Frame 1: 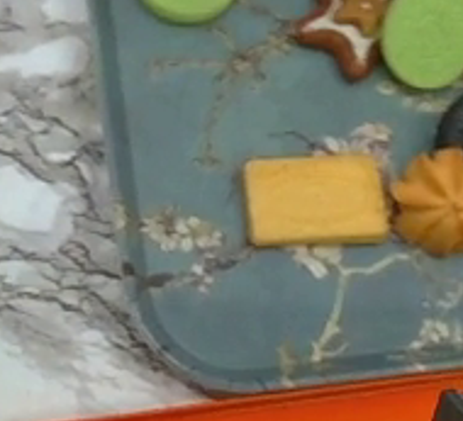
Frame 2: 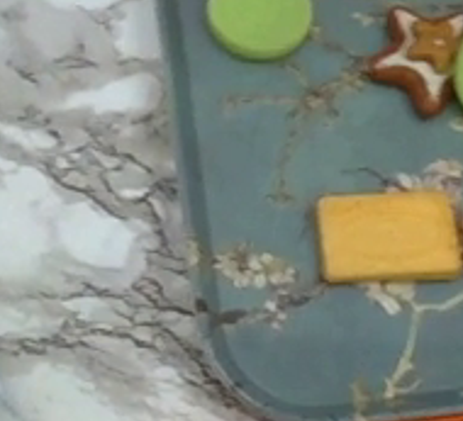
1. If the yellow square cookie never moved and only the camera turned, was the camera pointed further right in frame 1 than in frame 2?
yes
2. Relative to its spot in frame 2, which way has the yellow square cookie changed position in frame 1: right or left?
left
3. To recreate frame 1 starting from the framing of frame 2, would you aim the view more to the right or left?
right
